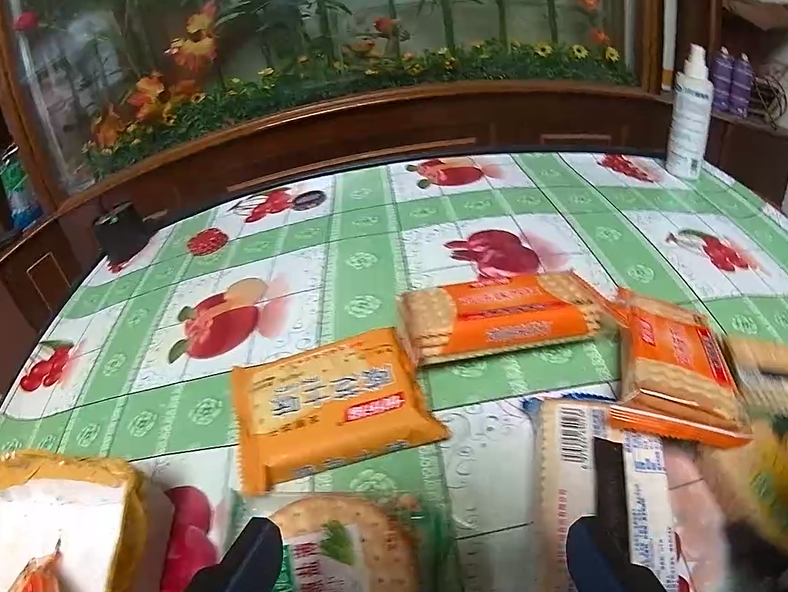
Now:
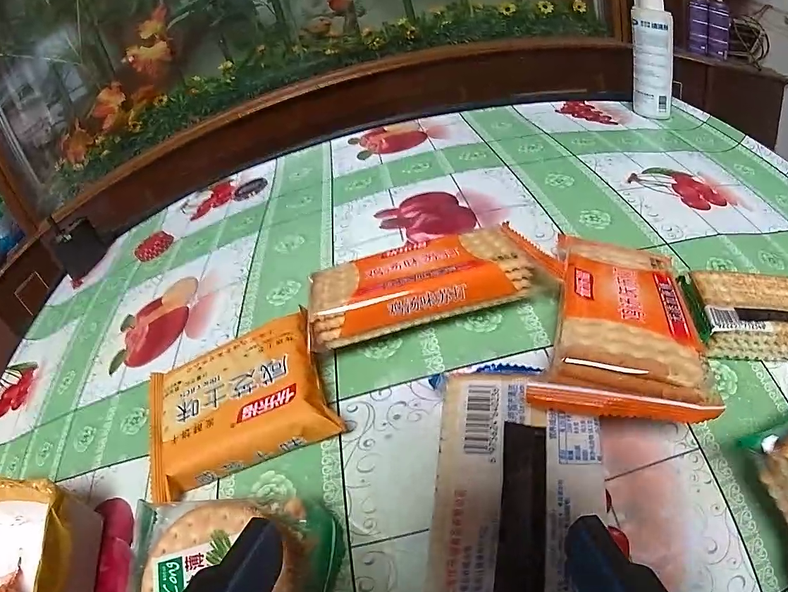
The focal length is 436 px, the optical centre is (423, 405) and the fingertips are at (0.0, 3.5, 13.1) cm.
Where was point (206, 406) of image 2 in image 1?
[307, 404]
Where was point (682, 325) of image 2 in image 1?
[721, 371]
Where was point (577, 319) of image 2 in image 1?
[645, 359]
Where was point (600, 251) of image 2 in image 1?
[653, 305]
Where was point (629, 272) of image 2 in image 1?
[678, 326]
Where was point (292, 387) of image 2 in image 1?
[400, 394]
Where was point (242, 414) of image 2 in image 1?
[349, 414]
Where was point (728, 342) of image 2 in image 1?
[753, 394]
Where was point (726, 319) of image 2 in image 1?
[751, 375]
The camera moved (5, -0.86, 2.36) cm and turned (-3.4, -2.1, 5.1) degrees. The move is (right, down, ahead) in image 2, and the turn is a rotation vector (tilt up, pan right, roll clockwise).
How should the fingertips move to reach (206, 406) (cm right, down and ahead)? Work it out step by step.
In image 1: (307, 404)
Lens distortion: too large to triangulate
Estimated depth: about 17.9 cm
Right of the camera: about -9.7 cm
Down from the camera: about 0.1 cm
From the fingertips = (right, down, depth) - fingertips = (-9.7, 0.1, 17.9) - (0.0, 3.5, 13.1) = (-9.7, -3.4, 4.8) cm
If I closed now, would that point be between the fingertips? no
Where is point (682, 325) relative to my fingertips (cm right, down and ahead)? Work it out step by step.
In image 1: (721, 371)
Lens distortion: too large to triangulate
Estimated depth: about 14.4 cm
Right of the camera: about 10.0 cm
Down from the camera: about -3.0 cm
From the fingertips = (right, down, depth) - fingertips = (10.0, -3.0, 14.4) - (0.0, 3.5, 13.1) = (10.0, -6.5, 1.3) cm
If I closed now, would that point be between the fingertips? no
